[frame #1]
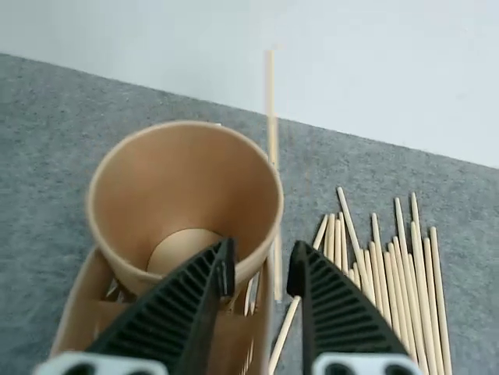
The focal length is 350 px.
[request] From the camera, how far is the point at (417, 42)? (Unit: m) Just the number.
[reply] 0.358
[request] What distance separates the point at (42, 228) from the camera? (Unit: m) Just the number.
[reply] 0.316
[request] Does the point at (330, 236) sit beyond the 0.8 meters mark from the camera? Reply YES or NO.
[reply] NO.
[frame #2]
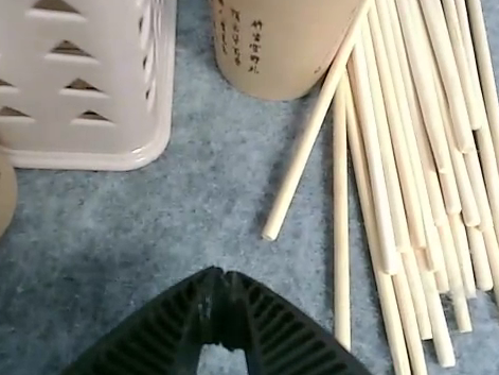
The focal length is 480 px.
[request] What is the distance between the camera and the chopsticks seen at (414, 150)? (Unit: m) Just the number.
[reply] 0.195
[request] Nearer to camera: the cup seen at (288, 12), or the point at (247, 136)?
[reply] cup seen at (288, 12)
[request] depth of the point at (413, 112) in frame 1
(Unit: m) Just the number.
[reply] 0.414
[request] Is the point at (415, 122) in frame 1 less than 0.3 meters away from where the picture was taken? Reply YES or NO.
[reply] NO.
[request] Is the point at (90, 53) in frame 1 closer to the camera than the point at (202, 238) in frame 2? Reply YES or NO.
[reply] NO.
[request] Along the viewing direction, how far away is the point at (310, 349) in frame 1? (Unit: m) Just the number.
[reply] 0.082
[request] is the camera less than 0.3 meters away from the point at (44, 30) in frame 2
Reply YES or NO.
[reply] YES.
